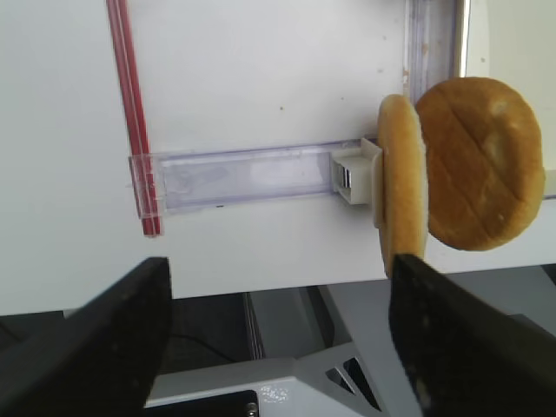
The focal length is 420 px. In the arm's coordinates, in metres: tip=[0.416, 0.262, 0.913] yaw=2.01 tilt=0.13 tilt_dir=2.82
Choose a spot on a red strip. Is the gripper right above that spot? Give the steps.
Red strip: pixel (118, 17)
Going straight down, the gripper lands at: (257, 167)
Offset right in the image ≈ -0.073 m
Offset up in the image ≈ 0.085 m
Image right, in the arm's axes = (cos(yaw), sin(yaw)) = (cos(2.01), sin(2.01)) = (-0.425, 0.905)
Image up, in the arm's axes = (-sin(yaw), cos(yaw)) = (-0.905, -0.425)
Move = offset right × image right + offset up × image up = -0.073 × (-0.425, 0.905) + 0.085 × (-0.905, -0.425) = (-0.046, -0.102) m
New position = tip + move = (0.416, 0.262) + (-0.046, -0.102) = (0.370, 0.160) m
Length of the move = √((-0.046)² + (-0.102)²) = 0.112 m
Lined up (within 0.02 m)? 0.112 ≥ 0.02, so no
